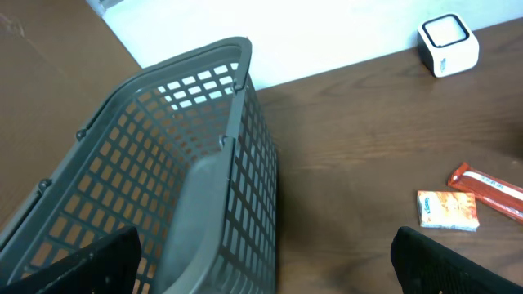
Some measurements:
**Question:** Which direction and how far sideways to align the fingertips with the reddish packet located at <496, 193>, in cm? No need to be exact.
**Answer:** 34 centimeters right

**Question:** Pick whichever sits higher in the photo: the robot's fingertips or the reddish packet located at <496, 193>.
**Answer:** The reddish packet located at <496, 193>

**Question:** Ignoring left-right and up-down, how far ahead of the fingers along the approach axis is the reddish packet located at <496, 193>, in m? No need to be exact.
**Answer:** About 0.24 meters

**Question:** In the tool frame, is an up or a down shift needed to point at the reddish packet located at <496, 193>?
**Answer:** Down

